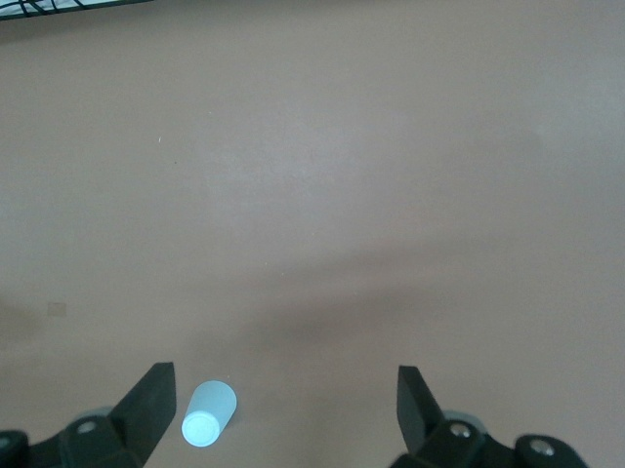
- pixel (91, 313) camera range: 24 inches
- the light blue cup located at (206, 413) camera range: 22 inches
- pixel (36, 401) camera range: 25 inches
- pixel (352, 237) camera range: 24 inches
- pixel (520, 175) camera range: 24 inches
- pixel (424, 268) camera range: 25 inches
